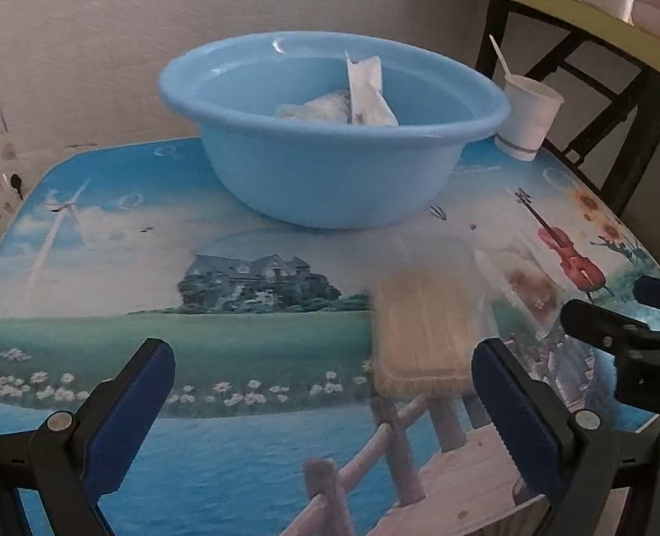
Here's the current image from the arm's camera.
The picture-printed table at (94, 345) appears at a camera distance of 173 millimetres.
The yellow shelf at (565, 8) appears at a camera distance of 238 millimetres.
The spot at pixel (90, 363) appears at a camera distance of 165 millimetres.
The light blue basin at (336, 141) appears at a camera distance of 156 millimetres.
